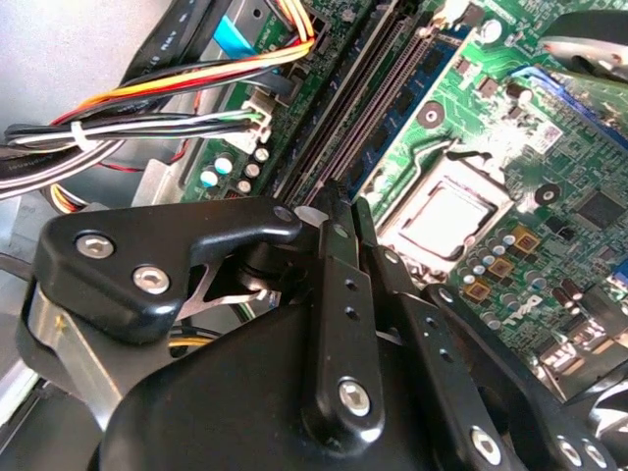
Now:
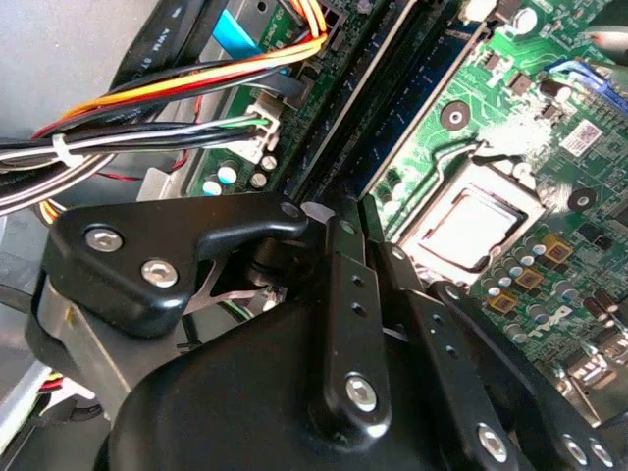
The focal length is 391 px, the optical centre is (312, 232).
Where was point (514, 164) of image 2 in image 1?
[485, 160]
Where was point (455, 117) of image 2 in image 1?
[431, 116]
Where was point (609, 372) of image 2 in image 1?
[578, 359]
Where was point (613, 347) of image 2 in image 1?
[581, 335]
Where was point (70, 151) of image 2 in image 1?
[86, 136]
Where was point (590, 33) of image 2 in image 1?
[543, 42]
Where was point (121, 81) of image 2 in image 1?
[131, 76]
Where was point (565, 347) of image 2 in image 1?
[537, 336]
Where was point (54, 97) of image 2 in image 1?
[64, 92]
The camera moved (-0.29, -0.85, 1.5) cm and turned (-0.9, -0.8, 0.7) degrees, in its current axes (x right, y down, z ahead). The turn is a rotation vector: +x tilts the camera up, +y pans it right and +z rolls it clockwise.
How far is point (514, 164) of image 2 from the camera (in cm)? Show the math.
Match in image 1: (485, 160)
Lens distortion: small
Corrected for the turn = (485, 160) rotated by (0.9, 0.8, -0.7) degrees = (491, 151)
Shift in x = 491 - 514 = -23 px
Pixels from centre = 491 - 312 = 179 px
Depth = (focal length * move right - pixels from centre * move ahead) / shift = (391 * (-0.29) - 179 * 1.5) / (-23) = (-113.39 - 268.5) / (-23) = -381.89 / (-23) = 16.6 cm
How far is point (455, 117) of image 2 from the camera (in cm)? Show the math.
Match in image 1: (431, 116)
Lens distortion: small
Corrected for the turn = (431, 116) rotated by (0.9, 0.8, -0.7) degrees = (436, 107)
Shift in x = 436 - 455 = -19 px
Pixels from centre = 436 - 312 = 124 px
Depth = (focal length * move right - pixels from centre * move ahead) / shift = (391 * (-0.29) - 124 * 1.5) / (-19) = (-113.39 - 186) / (-19) = -299.39 / (-19) = 15.8 cm
